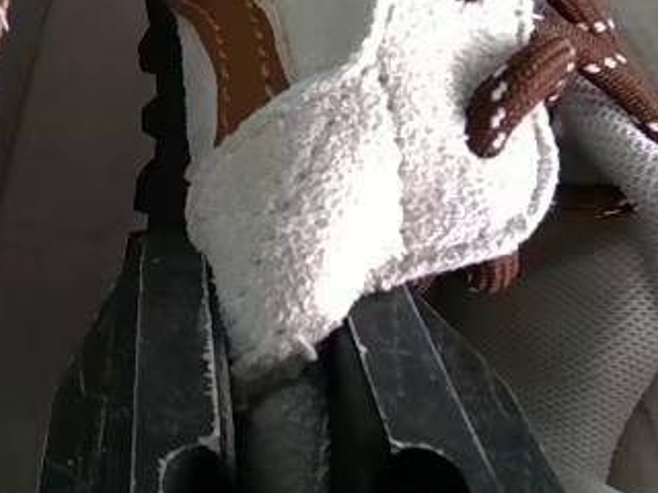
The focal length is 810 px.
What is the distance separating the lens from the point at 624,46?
0.097 meters

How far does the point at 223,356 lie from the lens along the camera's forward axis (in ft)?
0.217

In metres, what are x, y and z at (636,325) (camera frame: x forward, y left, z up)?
(0.088, -0.030, -0.008)

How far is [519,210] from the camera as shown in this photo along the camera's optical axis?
8.1 cm

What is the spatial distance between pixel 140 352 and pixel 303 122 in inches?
0.96

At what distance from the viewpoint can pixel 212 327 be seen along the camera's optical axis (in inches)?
2.66

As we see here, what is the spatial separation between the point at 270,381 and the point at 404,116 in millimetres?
26

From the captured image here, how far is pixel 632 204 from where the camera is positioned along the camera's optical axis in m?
0.087

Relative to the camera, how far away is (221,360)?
0.066 metres

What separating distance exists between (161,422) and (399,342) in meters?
0.022

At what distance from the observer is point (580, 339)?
3.45 inches

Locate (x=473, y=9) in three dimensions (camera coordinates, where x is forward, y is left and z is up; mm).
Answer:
(82, -14, 23)

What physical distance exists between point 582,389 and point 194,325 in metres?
0.043

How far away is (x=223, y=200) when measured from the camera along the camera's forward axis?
7.4 cm

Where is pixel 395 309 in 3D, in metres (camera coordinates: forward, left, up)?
(0.074, -0.006, -0.005)

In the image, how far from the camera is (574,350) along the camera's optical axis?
0.088 metres

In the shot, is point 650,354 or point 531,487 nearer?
point 531,487

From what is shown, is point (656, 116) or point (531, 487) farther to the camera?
point (656, 116)

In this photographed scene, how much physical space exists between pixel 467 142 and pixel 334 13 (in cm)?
1.8

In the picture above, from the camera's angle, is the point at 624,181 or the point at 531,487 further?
the point at 624,181

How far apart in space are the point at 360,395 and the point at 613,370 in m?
0.034
